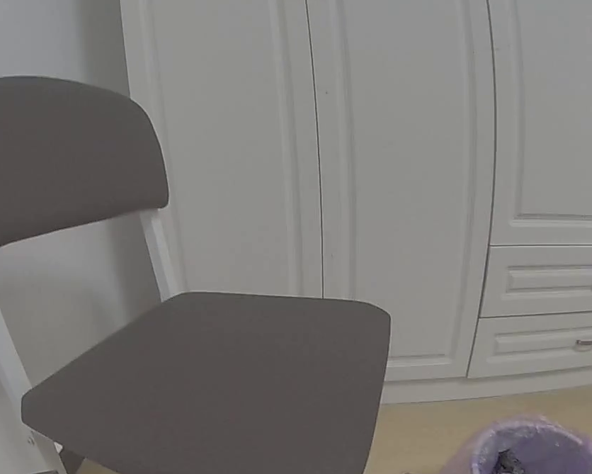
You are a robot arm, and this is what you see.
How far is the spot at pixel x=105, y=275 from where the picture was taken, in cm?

95.7 centimeters

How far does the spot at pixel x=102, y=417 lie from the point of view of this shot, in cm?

28.5 centimeters

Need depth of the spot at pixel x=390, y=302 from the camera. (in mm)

877 millimeters

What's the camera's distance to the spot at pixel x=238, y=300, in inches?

22.7 inches

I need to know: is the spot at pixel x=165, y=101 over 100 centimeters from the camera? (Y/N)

N

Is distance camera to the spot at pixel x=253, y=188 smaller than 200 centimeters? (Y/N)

Y

